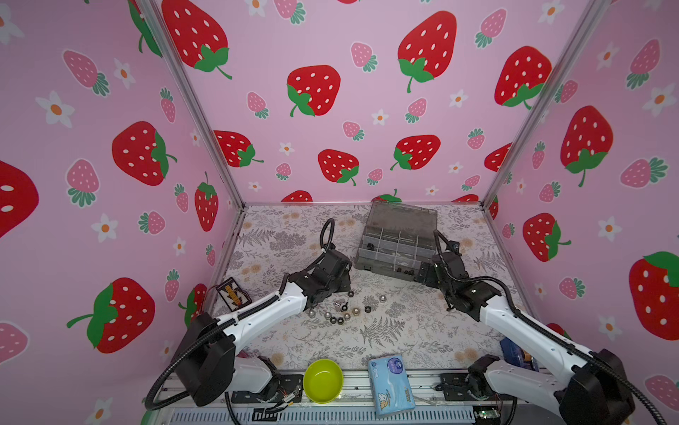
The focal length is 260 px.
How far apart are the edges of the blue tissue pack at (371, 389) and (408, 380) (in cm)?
10.6
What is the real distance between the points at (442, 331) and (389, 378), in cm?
25.7
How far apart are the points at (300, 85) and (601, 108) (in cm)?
88.4
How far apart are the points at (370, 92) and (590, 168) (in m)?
0.691
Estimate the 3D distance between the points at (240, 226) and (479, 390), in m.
1.058
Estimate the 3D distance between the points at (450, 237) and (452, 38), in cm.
70.8
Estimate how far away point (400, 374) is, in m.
0.722
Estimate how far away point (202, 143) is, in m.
0.971
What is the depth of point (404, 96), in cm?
89.6
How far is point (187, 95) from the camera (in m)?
0.847
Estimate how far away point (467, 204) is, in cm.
125.7
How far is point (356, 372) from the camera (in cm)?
78.9
